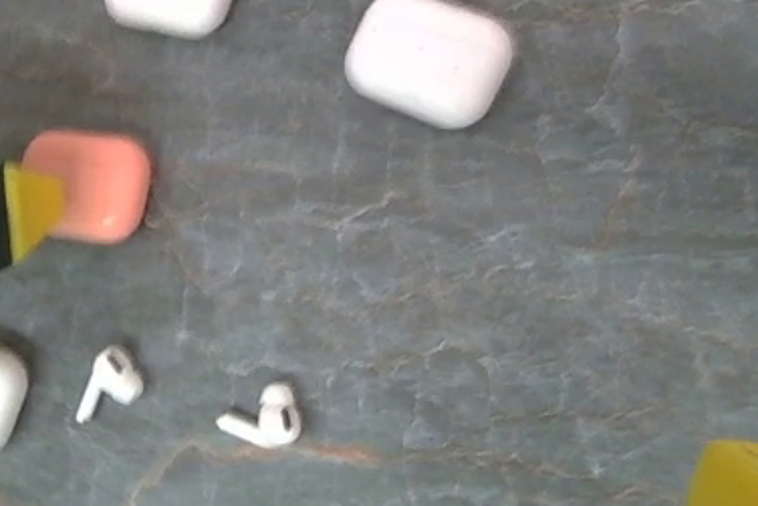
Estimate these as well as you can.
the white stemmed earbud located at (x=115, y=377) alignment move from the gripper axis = Left 0.07 meters, then down 0.13 meters.
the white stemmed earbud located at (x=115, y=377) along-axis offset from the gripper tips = 0.17 meters.
